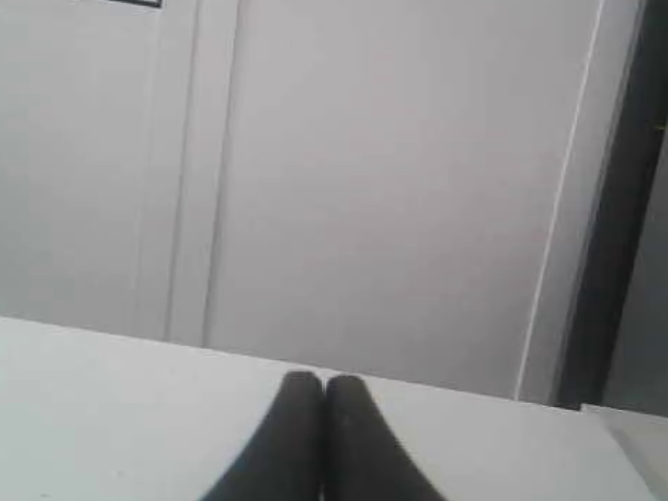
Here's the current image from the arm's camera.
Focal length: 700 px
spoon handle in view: no
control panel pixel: control panel not visible
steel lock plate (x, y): not visible
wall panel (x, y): (14, 138)
